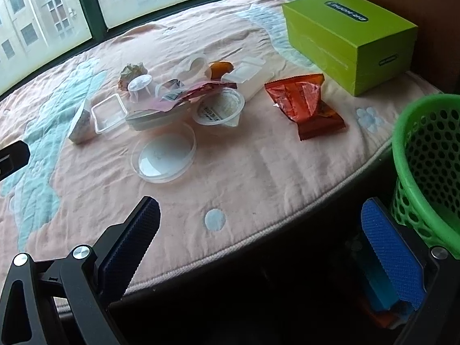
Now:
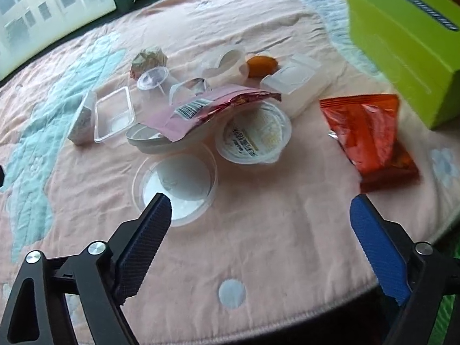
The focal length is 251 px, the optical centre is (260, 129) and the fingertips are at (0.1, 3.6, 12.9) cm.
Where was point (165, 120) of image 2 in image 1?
[156, 103]
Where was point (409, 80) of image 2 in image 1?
[332, 64]
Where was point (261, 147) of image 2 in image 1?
[224, 117]
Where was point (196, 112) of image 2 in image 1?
[178, 96]
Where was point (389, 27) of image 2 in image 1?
[312, 27]
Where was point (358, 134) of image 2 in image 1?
[293, 100]
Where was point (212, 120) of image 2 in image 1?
[189, 102]
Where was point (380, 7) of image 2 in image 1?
[306, 14]
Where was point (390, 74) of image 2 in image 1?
[320, 63]
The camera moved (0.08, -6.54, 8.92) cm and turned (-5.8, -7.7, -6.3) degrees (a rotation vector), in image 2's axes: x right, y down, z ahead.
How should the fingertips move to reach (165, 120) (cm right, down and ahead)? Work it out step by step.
In image 1: (156, 103)
Lens distortion: small
Without the rotation = (156, 103) rotated by (5.8, 7.7, 6.3) degrees = (197, 69)
Parallax in y = 69 - 120 = -51 px
Pixels from centre = 69 - 129 = -60 px
Depth = (focal length * move down - pixels from centre * move ahead) / parallax = (251 * (-6.54) - (-60) * 8.92) / (-51) = (-1641.54 - (-535.2)) / (-51) = -1106.34 / (-51) = 21.7 cm
Right of the camera: about -8.6 cm
Down from the camera: about -0.8 cm
From the fingertips = (right, down, depth) - fingertips = (-8.6, -0.8, 21.7) - (0.1, 3.6, 12.9) = (-8.7, -4.4, 8.8) cm
Between the fingers? no
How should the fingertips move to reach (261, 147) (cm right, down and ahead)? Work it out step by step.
In image 1: (224, 117)
Lens distortion: small
Without the rotation = (224, 117) rotated by (5.8, 7.7, 6.3) degrees = (261, 90)
Parallax in y = 90 - 147 = -57 px
Pixels from centre = 90 - 129 = -39 px
Depth = (focal length * move down - pixels from centre * move ahead) / parallax = (251 * (-6.54) - (-39) * 8.92) / (-57) = (-1641.54 - (-347.88)) / (-57) = -1293.66 / (-57) = 22.7 cm
Right of the camera = (x - centre x) * depth / focal length = (261 - 260) * 22.7 / 251 = 0.1 cm
Down from the camera = (y - centre y) * depth / focal length = (147 - 129) * 22.7 / 251 = 1.6 cm
From the fingertips = (right, down, depth) - fingertips = (0.1, 1.6, 22.7) - (0.1, 3.6, 12.9) = (0.0, -2.0, 9.8) cm
Between the fingers? no
